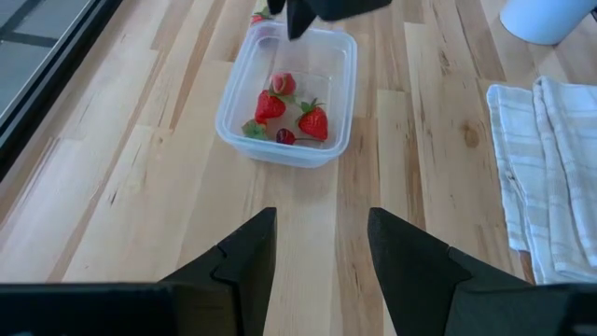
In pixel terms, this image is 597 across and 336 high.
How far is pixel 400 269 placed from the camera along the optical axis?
0.263 ft

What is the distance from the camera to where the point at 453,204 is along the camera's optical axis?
300 millimetres

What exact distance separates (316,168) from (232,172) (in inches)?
3.30

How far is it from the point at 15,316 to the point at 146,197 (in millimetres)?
268

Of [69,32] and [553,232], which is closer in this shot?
[553,232]

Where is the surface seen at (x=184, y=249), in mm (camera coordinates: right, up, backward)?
(-101, -68, -261)

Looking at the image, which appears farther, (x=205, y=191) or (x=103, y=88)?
(x=103, y=88)

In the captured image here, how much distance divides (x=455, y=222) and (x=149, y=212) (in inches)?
11.37

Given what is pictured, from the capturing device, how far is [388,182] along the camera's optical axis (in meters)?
0.31

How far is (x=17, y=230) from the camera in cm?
25.7

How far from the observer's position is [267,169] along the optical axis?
30.3cm

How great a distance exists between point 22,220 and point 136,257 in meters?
0.11

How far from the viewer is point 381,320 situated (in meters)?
0.25

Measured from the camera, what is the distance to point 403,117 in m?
0.35

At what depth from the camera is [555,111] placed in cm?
33.7

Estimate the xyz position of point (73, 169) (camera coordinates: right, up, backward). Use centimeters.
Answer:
(-21.8, 0.2, -28.7)

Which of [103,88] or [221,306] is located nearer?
[221,306]

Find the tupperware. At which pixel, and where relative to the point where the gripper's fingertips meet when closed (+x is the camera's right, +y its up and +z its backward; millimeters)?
[234, 121], offset (-82, 72, -219)
